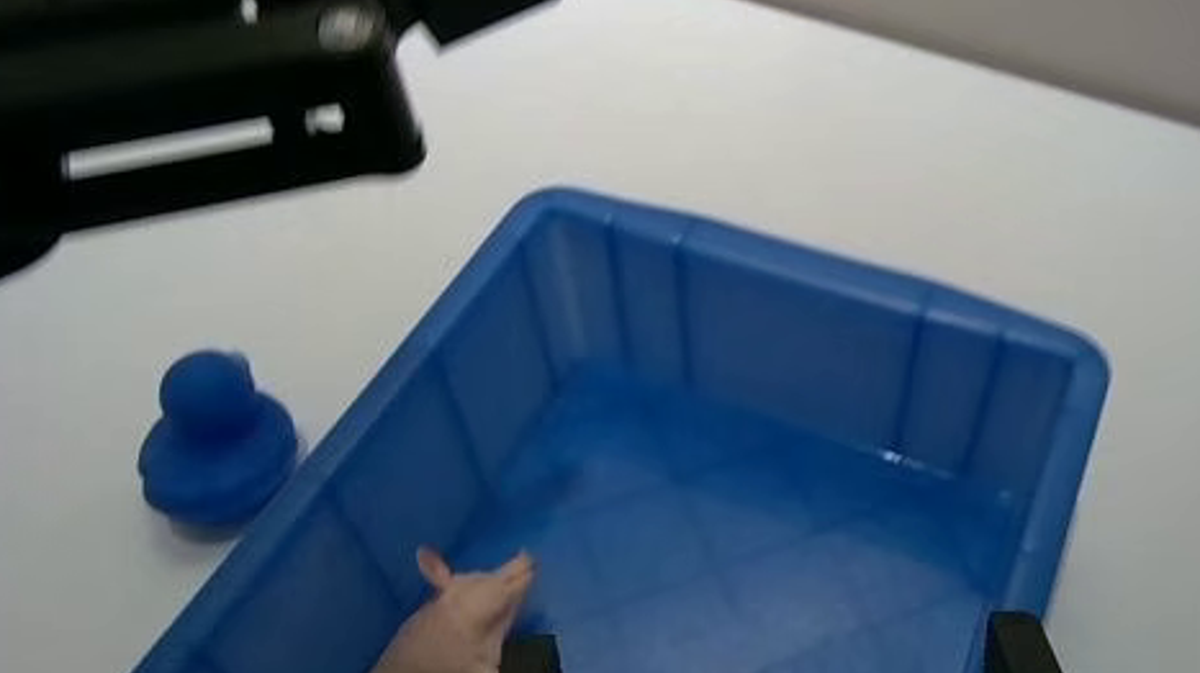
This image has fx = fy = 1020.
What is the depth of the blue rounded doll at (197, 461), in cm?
30.5
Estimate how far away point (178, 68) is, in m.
0.088
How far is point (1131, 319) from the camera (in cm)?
37.6
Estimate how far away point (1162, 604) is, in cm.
30.5
